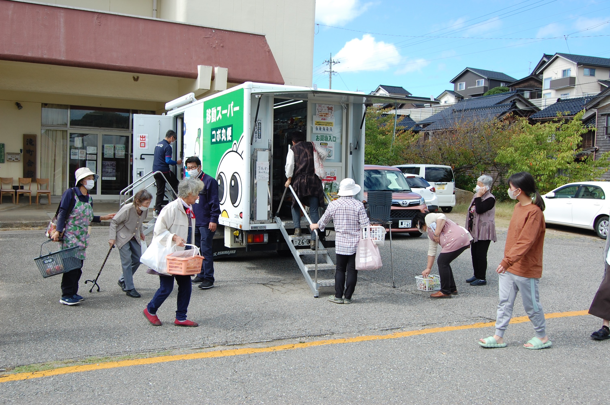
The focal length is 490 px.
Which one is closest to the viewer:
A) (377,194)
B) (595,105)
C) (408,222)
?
(377,194)

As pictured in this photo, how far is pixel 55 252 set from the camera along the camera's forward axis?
574cm

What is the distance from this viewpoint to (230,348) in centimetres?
475

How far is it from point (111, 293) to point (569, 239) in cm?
1148

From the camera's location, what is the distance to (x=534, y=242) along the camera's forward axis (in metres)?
4.66

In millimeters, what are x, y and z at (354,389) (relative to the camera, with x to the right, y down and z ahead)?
(395, 1488, 3908)

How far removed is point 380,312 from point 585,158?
636 inches

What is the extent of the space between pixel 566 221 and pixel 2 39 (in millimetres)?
15715

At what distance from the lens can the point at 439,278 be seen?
7.01m

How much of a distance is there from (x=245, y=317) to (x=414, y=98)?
12.4 ft

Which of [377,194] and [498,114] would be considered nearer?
[377,194]

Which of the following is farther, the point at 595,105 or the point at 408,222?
the point at 595,105

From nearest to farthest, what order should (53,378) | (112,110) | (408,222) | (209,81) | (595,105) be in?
(53,378), (408,222), (209,81), (112,110), (595,105)

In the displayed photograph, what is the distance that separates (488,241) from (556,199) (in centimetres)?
842

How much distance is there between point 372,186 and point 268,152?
18.4 feet

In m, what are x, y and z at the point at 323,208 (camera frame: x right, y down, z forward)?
(0.29, 0.10, 7.80)

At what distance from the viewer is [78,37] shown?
1292 cm

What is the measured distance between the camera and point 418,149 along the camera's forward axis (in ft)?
78.9

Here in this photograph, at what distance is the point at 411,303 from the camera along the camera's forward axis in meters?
6.50

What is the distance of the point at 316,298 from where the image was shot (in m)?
6.61

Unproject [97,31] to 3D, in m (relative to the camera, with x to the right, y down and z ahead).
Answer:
(-5.55, -4.58, 13.16)

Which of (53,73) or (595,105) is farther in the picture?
(595,105)

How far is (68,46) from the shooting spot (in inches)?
504
